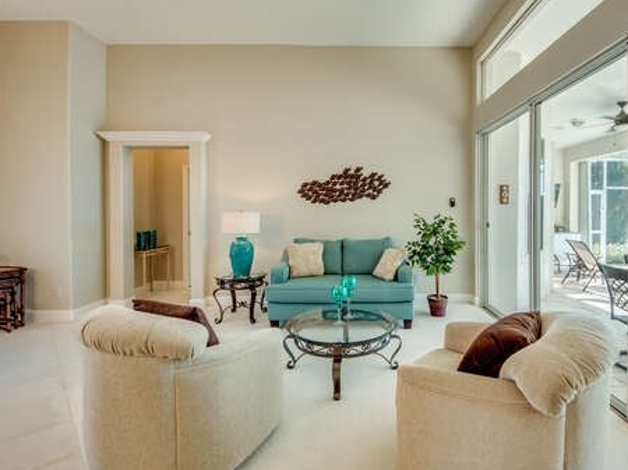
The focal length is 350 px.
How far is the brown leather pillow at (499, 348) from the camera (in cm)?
141.0
